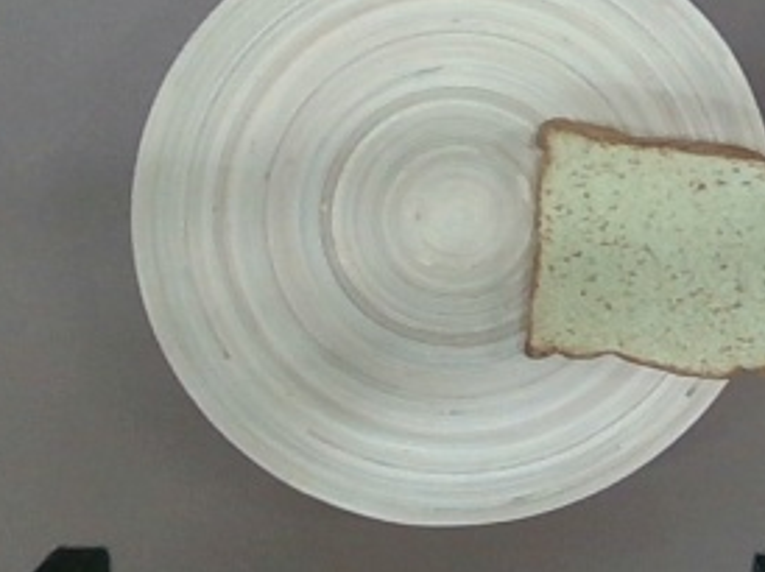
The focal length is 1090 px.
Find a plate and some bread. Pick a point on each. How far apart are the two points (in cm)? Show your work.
Plate: pixel (333, 193), depth ≈ 52.3 cm
Bread: pixel (685, 258), depth ≈ 50.0 cm
Gap in the image plane ≈ 16.8 cm
Depth gap = 52.3 − 50.0 = 2.3 cm
Total distance = √(gap in the image plane² + depth gap²) = √(16.8² + 2.3²) = 17.0 cm
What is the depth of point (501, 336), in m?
0.545
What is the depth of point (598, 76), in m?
0.508
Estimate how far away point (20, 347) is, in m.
0.538
